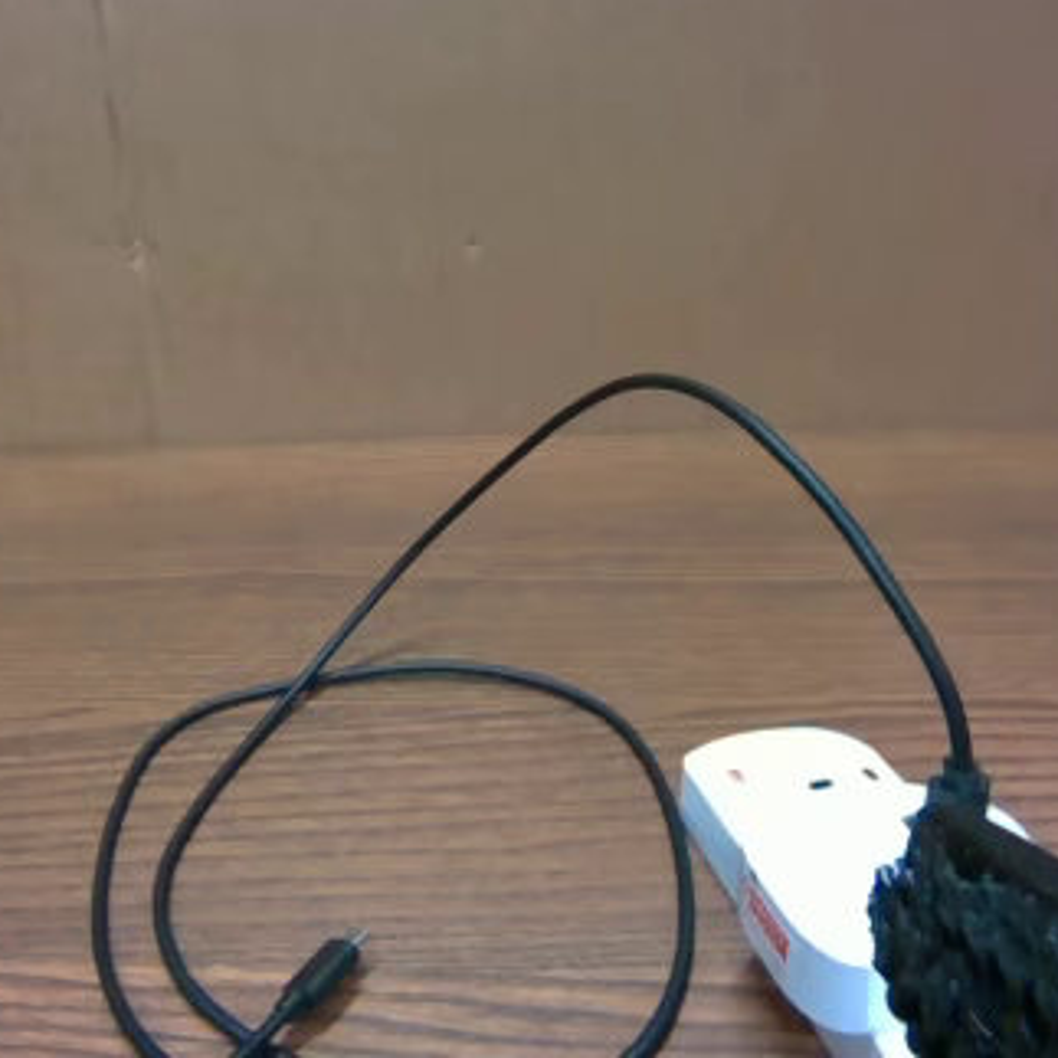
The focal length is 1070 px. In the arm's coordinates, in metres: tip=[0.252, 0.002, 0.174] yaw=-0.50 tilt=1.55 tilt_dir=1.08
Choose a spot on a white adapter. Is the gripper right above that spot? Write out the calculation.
White adapter: pixel (800, 800)
Where the gripper would land: below the image
Error right in the image ≈ 0.111 m
Error up in the image ≈ 0.166 m
Image right, in the arm's axes = (cos(yaw), sin(yaw)) = (cos(-0.50), sin(-0.50)) = (0.878, -0.479)
Image up, in the arm's axes = (-sin(yaw), cos(yaw)) = (0.479, 0.878)
Move = error right × image right + error up × image up = 0.111 × (0.878, -0.479) + 0.166 × (0.479, 0.878) = (0.177, 0.093) m
Target = tip + move = (0.252, 0.002) + (0.177, 0.093) = (0.429, 0.095) m
Length of the move = √(0.177² + 0.093²) = 0.200 m
Lined up (within 0.02 m)? 0.200 ≥ 0.02, so no
